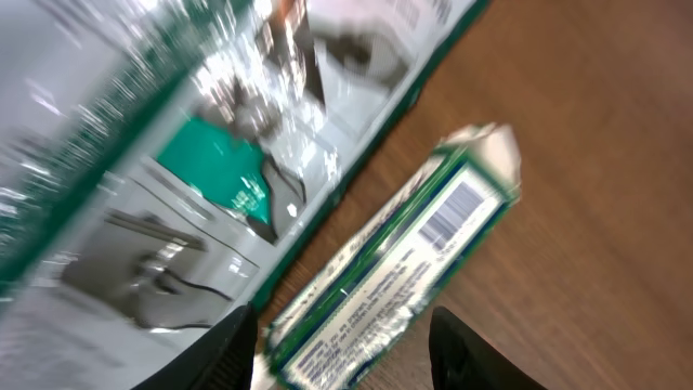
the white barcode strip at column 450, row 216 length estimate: 0.02 metres
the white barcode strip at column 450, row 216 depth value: 0.11 metres
